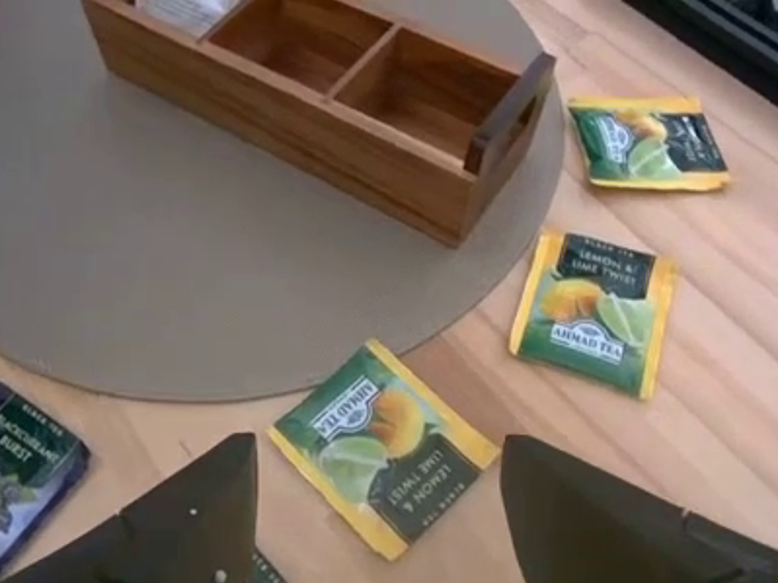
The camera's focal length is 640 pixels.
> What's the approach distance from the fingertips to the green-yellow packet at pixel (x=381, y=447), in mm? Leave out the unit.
141
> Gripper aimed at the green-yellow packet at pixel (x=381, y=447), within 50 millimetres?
Nope.
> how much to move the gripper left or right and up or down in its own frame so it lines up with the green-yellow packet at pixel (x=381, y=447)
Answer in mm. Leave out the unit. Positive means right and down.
11, 75
